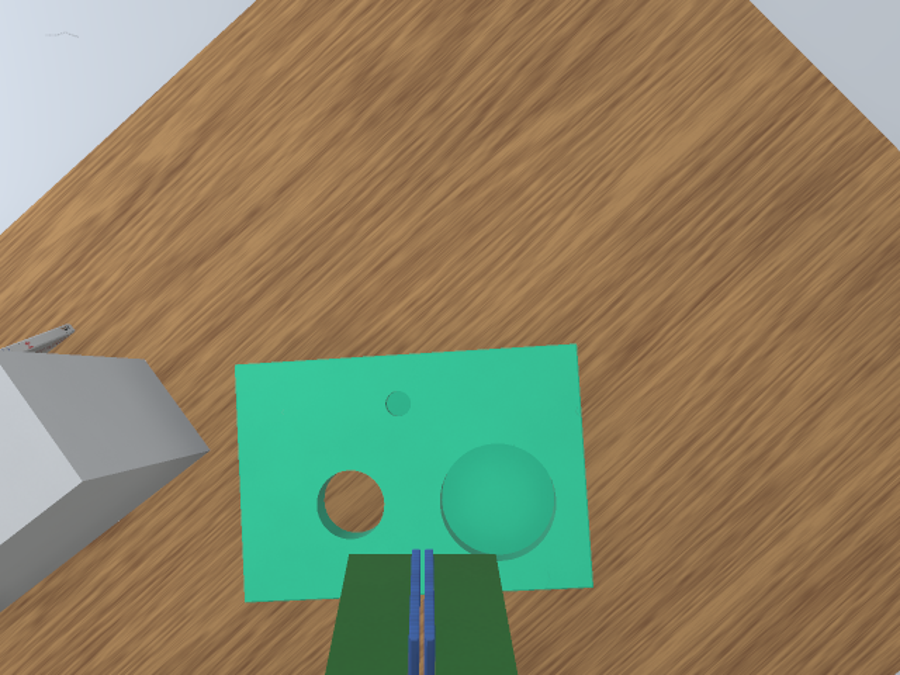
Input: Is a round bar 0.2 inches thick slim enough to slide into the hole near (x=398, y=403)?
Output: Yes.
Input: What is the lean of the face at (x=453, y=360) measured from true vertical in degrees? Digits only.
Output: 90
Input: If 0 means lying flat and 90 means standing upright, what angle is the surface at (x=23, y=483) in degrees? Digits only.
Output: 0
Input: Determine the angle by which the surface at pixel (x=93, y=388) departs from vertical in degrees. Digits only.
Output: 0
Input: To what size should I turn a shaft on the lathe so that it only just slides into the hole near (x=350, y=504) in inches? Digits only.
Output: 1.1
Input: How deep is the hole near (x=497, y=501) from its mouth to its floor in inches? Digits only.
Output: 0.4
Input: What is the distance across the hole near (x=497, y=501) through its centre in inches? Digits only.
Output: 1.8
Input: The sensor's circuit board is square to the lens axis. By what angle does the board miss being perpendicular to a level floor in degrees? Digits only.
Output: 85
